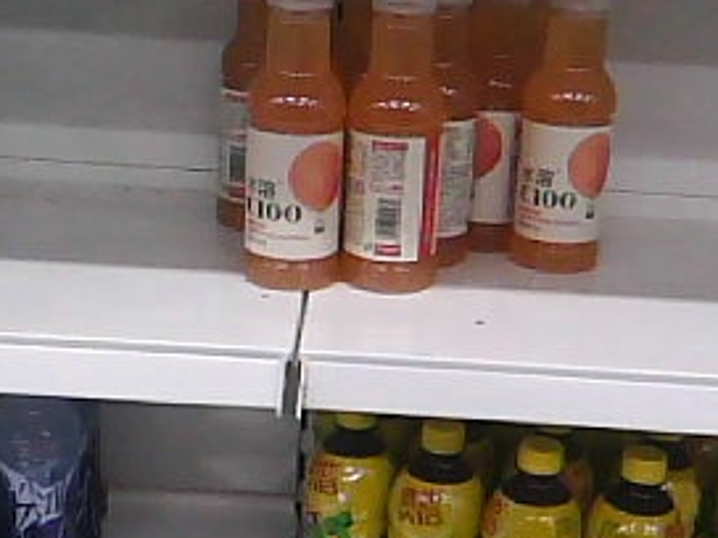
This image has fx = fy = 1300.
> From where this photo was taken, how far away is the surface at (x=27, y=196) in centimeters?
102.4 cm
> Camera-to-surface at (x=407, y=439) range in centimeters?
92.1 cm
> Taking depth into account, what's the distance between the surface at (x=407, y=439) and the surface at (x=526, y=333) in centimeters?
15.4 cm
> If I drew a straight line from the surface at (x=716, y=447) to the surface at (x=167, y=40), how long would it be in centimeters?
52.6 cm
> Give me the depth of the surface at (x=526, y=333). In centimeters, please.
80.9 cm
